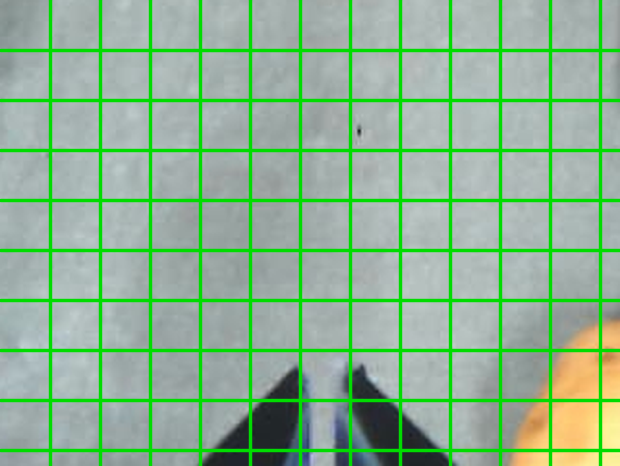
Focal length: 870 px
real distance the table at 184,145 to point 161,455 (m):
0.167
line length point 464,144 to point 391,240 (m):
0.056
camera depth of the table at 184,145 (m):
0.486
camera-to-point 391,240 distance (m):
0.401
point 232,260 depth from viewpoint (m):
0.445
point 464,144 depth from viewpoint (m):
0.397
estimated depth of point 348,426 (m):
0.109
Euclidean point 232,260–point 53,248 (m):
0.131
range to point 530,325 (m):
0.357
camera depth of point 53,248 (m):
0.514
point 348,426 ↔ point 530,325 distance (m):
0.262
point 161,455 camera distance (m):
0.430
